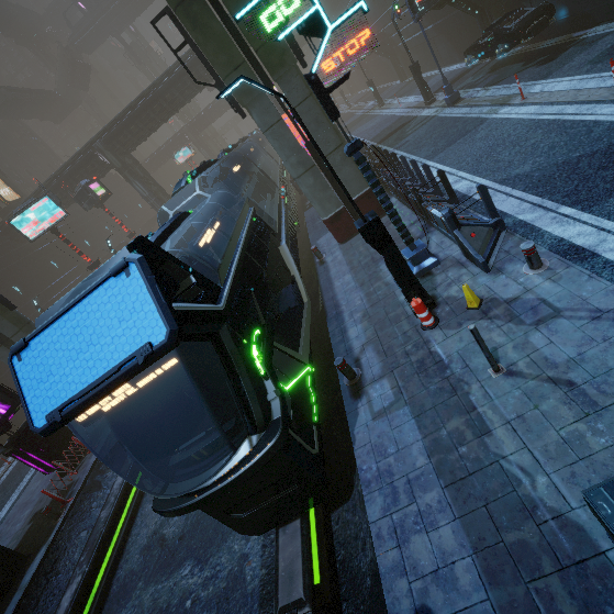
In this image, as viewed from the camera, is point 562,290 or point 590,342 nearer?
point 590,342

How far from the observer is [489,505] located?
14.3 ft

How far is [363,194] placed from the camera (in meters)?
12.4

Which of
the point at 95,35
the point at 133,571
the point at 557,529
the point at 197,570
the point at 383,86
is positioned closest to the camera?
the point at 557,529

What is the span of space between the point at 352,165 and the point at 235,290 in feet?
25.7

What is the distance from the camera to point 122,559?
9.90 meters

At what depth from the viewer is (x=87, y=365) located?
465cm

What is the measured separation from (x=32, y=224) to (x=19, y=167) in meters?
47.8

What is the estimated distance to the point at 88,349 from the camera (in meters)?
4.66

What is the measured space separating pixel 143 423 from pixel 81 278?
3851 centimetres

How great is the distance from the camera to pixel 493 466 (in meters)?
4.63

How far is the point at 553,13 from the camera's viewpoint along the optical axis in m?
14.3

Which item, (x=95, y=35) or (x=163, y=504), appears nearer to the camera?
(x=163, y=504)

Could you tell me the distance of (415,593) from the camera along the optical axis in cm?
421

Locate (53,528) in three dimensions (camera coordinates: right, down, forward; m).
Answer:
(-7.65, 6.69, 11.20)

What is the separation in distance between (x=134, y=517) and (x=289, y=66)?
47.0ft

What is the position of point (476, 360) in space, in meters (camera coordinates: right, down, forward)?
(2.92, 0.92, 5.95)

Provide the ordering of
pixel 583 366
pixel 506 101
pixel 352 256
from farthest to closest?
pixel 506 101
pixel 352 256
pixel 583 366

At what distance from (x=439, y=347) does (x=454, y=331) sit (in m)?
0.45

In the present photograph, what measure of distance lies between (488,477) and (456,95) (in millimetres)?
19412

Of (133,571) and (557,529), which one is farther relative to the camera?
(133,571)

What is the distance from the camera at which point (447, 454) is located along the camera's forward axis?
513 cm

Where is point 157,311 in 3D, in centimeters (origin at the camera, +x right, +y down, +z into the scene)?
(-178, 4, 431)
